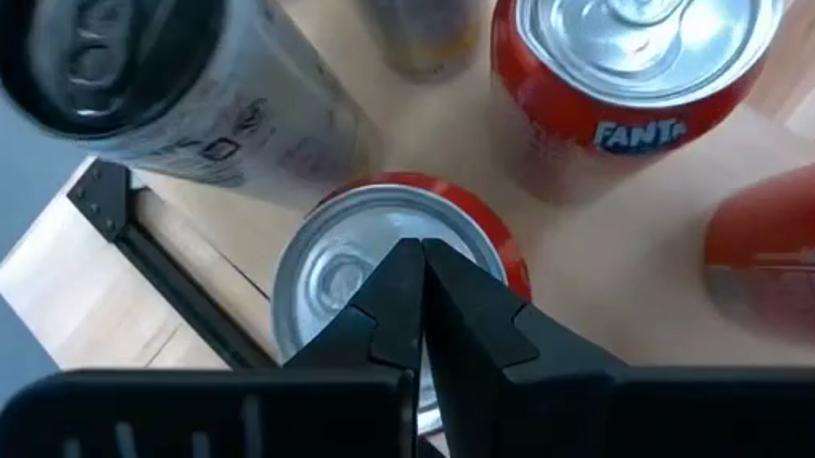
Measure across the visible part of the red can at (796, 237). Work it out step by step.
True span: about 5.1 cm
Edge pixels: (796, 171), (796, 335)
Apparent span = 335 - 171 = 164 px
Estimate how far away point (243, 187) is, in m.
0.150
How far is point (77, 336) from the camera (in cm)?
42.6
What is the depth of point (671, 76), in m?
0.109
